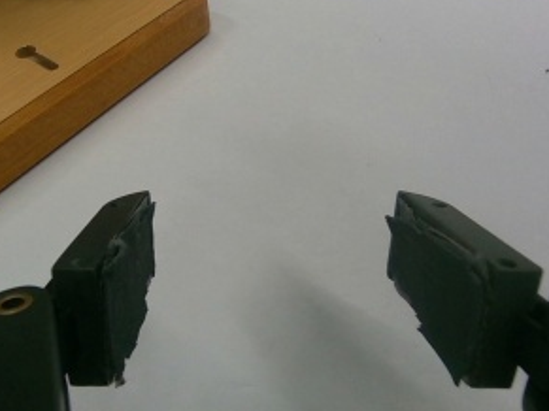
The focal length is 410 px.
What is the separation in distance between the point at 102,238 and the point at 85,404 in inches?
2.87

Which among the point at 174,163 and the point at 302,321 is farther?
the point at 174,163

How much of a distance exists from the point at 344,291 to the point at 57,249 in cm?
10.6

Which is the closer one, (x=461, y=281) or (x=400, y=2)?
(x=461, y=281)

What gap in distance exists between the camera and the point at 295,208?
0.520 ft

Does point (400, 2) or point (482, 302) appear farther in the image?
point (400, 2)

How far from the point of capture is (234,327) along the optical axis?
0.13 m

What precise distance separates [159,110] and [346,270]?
0.370ft

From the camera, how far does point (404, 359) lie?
0.13m

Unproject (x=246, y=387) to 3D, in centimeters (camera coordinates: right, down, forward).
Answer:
(-0.9, 5.4, 12.2)

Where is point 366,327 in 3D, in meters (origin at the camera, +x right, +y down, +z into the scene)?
(0.029, 0.038, 0.133)

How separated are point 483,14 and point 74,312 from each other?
0.828 feet

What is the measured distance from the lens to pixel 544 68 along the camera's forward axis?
0.20 m

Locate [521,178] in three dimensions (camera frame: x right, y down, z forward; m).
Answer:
(0.095, -0.011, 0.167)

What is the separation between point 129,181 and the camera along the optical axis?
166mm

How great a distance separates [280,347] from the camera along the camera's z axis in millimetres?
129

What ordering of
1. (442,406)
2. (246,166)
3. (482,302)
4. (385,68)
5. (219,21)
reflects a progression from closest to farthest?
(482,302) → (442,406) → (246,166) → (385,68) → (219,21)

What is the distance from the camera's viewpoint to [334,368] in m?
0.13

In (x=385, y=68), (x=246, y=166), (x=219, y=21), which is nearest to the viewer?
(x=246, y=166)

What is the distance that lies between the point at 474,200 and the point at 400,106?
5.5 centimetres

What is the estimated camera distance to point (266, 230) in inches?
6.01

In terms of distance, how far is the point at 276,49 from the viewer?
214 millimetres

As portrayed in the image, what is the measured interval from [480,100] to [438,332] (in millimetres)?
145
